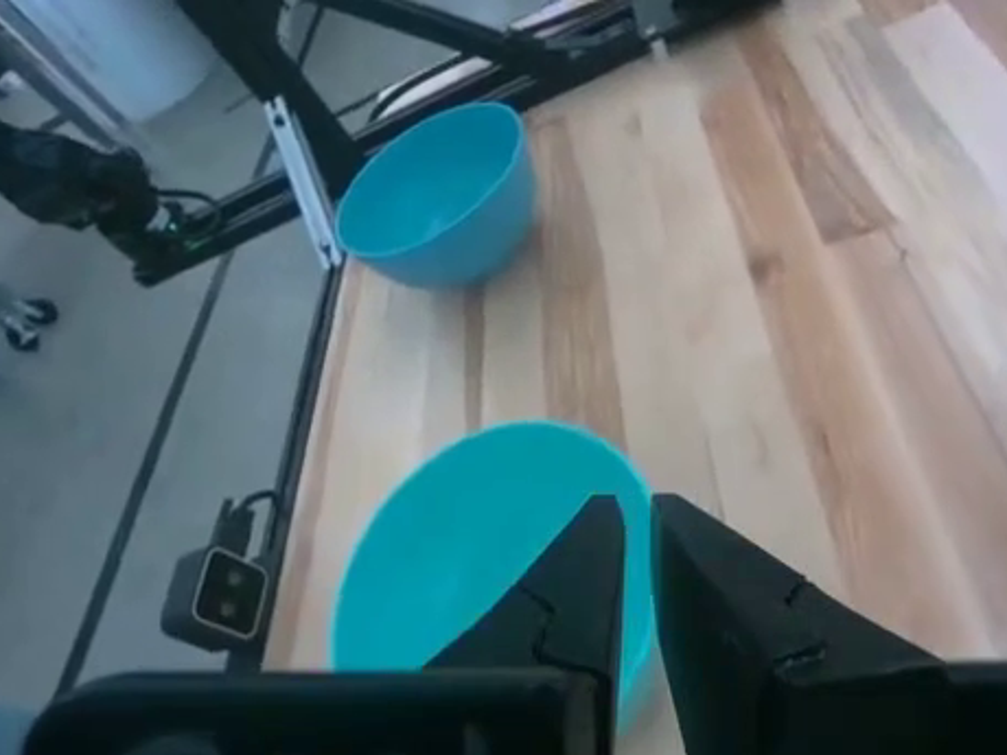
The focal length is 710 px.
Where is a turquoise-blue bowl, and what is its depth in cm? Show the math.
Position in the image: (438, 198)
Endpoints: (350, 251), (530, 161)
Size in the image = sqrt((530 - 350)**2 + (251 - 161)**2) = 201 px
Actual size ~ 14.2 cm
Distance from the camera = focal length * actual size / size in the image = 710 * 14.2 / 201 = 50.2 cm
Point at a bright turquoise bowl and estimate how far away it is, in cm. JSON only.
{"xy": [463, 526], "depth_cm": 34.0}
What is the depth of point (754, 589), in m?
0.073
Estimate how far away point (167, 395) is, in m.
2.318
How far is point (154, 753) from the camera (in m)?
0.036
